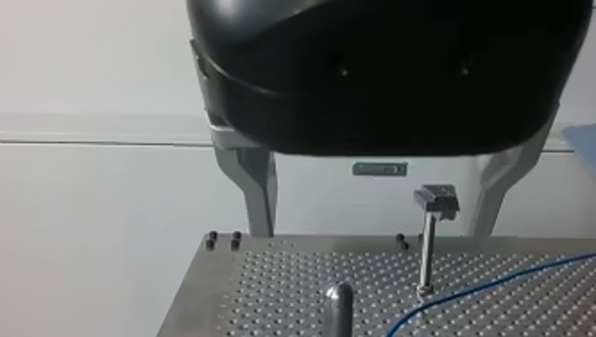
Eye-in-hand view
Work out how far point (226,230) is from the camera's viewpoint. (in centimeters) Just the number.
119.5

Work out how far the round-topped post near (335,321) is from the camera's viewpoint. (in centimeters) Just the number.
20.5

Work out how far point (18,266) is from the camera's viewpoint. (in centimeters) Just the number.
120.9

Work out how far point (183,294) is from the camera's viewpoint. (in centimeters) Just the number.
54.1

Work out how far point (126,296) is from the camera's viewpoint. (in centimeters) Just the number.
123.0

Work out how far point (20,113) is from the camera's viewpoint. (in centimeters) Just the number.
118.5

